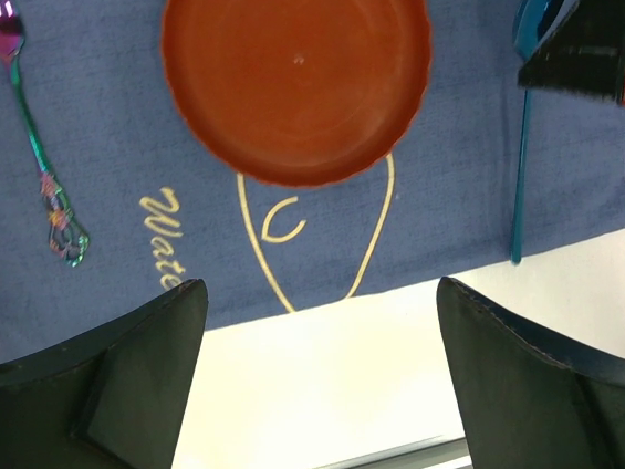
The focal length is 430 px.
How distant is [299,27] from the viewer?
0.288m

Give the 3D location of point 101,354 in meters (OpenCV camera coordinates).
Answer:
(-0.041, 0.023, 0.084)

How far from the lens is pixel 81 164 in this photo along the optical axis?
288mm

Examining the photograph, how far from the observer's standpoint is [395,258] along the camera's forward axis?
0.337 metres

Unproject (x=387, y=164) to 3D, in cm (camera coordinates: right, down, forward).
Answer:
(5.6, -5.2, 32.0)

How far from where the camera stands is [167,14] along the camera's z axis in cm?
26.0

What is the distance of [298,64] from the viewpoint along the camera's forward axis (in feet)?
0.964

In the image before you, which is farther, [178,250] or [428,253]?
[428,253]

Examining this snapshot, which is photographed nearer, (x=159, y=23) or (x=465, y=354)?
(x=465, y=354)

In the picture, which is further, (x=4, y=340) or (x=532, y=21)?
(x=4, y=340)

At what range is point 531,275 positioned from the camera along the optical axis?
364 mm

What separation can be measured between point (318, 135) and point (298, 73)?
4.4 centimetres

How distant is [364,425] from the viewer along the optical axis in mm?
373

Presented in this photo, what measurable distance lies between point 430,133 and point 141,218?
0.218 m

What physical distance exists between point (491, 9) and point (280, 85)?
16.3 centimetres

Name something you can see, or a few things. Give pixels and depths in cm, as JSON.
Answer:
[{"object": "iridescent fork", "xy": [27, 128], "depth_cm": 27.7}, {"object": "plate", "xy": [295, 68], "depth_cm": 29.4}]

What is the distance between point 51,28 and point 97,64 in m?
0.033

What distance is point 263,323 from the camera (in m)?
0.335
